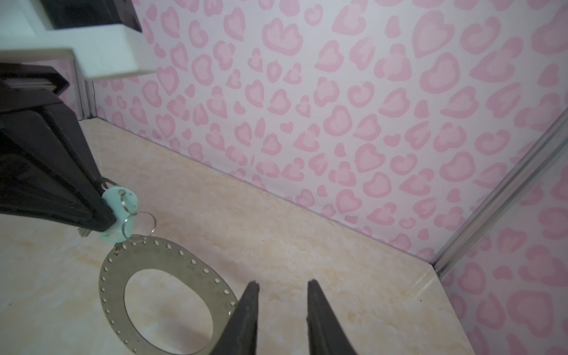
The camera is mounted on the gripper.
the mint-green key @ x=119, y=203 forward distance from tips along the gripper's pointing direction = 58 millimeters.
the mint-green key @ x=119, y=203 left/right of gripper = Left.
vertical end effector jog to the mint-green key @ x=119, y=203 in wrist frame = Up by 8 millimeters.
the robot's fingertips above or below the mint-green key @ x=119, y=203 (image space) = Below.
